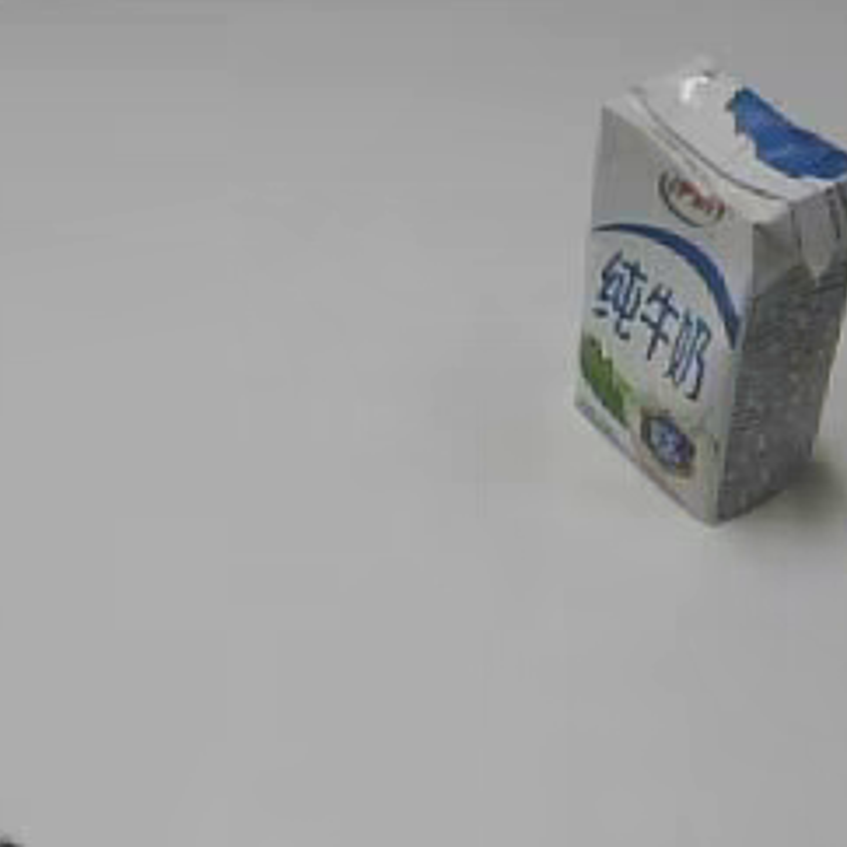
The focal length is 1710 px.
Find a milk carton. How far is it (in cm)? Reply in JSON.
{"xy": [726, 208], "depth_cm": 42.6}
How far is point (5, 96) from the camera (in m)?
0.66
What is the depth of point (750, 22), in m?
0.70
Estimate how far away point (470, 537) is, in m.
0.49
